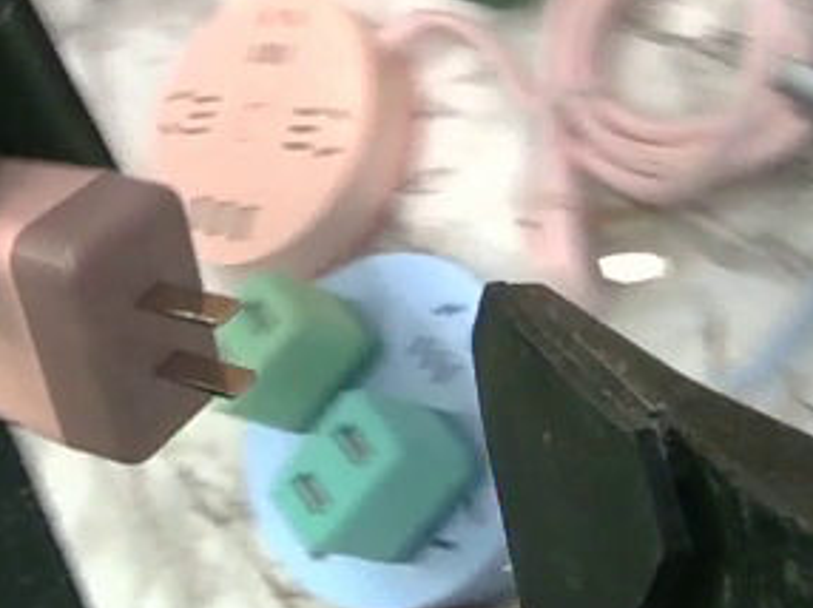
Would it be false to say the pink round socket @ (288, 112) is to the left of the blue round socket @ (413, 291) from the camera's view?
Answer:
No
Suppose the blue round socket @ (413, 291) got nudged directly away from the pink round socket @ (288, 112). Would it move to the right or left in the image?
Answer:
Right
